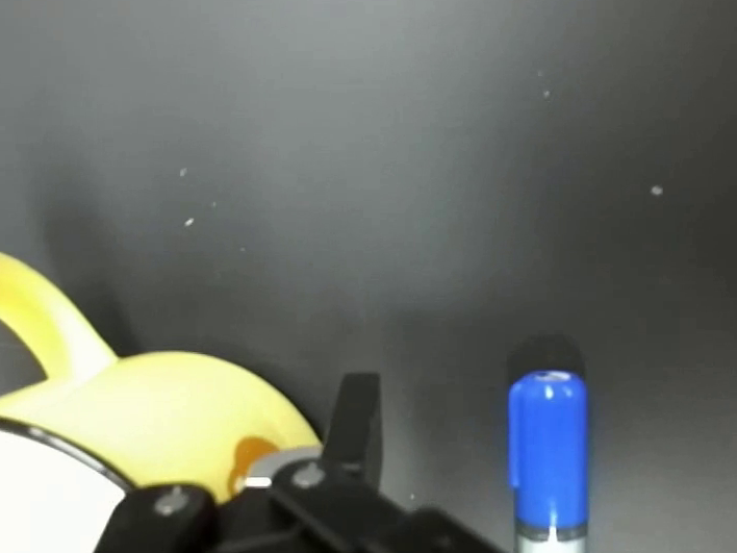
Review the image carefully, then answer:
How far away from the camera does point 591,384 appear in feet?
0.629

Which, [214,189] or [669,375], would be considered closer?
[669,375]

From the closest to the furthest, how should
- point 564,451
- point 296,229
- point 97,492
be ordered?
point 97,492 → point 564,451 → point 296,229

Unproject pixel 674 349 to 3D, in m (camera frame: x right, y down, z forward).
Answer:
(0.077, 0.018, 0.186)

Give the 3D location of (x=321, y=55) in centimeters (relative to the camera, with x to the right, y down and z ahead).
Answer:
(-1.2, -5.6, 20.0)

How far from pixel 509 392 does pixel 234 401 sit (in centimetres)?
6.7

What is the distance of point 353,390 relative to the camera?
0.480 ft

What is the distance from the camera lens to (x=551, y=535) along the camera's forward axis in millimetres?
183

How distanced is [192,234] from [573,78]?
10.7 cm

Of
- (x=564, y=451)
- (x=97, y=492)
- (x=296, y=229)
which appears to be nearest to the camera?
(x=97, y=492)

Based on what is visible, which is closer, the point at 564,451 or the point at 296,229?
the point at 564,451

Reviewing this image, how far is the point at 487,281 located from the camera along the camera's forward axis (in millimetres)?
195

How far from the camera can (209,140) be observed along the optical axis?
20.8cm

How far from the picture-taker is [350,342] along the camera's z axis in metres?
0.205

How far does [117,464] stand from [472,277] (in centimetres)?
9.8

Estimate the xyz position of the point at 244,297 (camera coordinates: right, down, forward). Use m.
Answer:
(-0.033, 0.006, 0.210)

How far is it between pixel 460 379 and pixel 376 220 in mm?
47

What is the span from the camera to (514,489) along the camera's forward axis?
190 millimetres

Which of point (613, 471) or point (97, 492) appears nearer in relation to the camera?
point (97, 492)

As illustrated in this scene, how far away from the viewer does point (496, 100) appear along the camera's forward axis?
0.191 meters

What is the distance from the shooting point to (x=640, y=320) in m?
0.188

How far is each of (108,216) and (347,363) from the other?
7.6cm

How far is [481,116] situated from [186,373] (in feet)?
0.314
